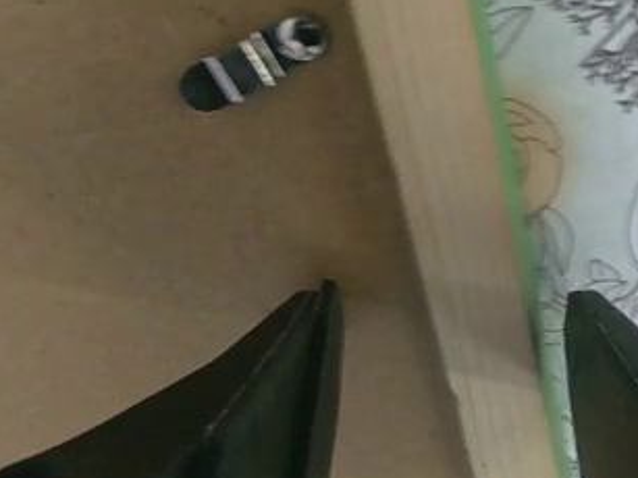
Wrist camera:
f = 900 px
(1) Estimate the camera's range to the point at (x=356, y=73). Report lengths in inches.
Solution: 5.1 in
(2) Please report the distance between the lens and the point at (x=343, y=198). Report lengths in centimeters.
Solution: 14.1 cm
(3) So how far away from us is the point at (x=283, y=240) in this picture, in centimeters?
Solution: 14.7 cm
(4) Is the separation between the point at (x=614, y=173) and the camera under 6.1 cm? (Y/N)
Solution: N
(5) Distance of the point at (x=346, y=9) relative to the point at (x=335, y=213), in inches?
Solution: 1.3 in
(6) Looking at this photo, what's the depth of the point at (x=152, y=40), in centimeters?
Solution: 13.2 cm
